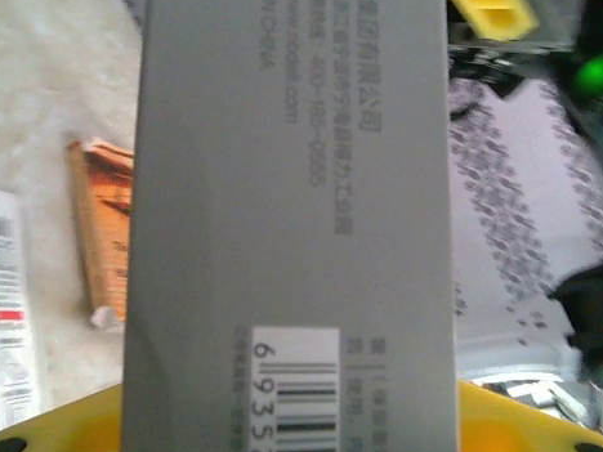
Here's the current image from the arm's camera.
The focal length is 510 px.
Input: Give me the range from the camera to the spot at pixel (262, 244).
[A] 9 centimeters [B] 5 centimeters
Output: B
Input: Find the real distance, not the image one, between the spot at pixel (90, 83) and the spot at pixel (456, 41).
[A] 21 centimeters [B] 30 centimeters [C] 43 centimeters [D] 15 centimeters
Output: C
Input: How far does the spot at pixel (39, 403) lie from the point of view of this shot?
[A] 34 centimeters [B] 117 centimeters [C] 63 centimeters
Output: A
